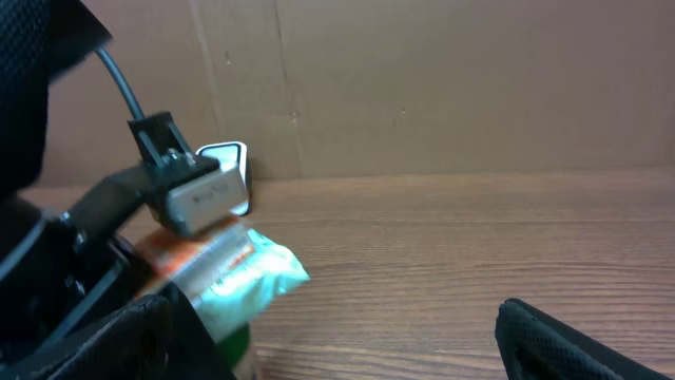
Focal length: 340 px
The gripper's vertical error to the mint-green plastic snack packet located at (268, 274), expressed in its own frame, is 0.052 metres down.
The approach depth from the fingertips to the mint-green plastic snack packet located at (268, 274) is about 0.081 metres.
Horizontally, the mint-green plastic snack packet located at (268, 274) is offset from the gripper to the left.
